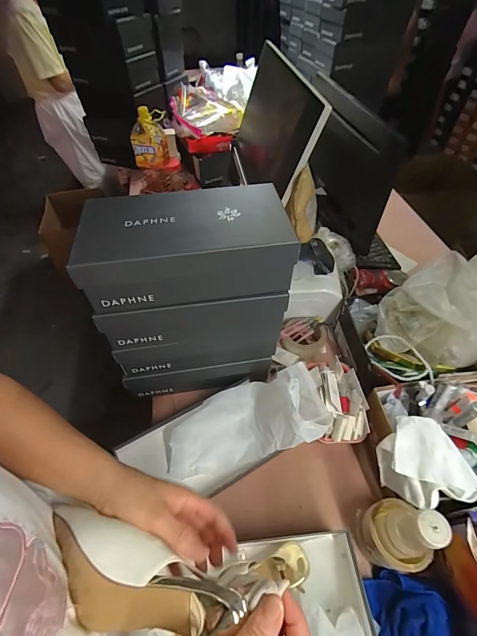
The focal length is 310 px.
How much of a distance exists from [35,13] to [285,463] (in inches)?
71.68

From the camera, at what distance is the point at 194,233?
42.9 centimetres

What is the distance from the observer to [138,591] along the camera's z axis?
0.878ft

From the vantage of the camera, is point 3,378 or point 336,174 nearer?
point 3,378

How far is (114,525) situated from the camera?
0.987 ft

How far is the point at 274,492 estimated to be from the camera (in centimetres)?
57.0

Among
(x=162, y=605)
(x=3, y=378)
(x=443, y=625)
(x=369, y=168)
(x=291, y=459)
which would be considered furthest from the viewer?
(x=369, y=168)

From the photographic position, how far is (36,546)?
0.240m

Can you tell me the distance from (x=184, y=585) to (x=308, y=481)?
0.357 meters

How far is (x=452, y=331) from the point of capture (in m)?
0.524

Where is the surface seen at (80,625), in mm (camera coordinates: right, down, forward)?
(-137, 267, 270)

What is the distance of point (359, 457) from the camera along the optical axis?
0.584m

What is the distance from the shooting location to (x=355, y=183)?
0.797m

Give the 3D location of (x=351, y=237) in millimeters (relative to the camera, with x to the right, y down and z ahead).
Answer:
(332, -236, 913)

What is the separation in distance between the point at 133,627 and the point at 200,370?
0.391 meters

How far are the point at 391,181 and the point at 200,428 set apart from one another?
0.680m

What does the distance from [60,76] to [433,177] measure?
184.9cm

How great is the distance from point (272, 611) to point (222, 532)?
0.335ft

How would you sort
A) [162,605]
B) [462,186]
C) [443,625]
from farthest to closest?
1. [462,186]
2. [443,625]
3. [162,605]

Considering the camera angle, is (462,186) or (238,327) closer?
(238,327)

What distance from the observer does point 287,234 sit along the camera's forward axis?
40.9cm

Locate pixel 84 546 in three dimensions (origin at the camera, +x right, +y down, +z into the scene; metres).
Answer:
(-0.139, 0.206, 0.281)
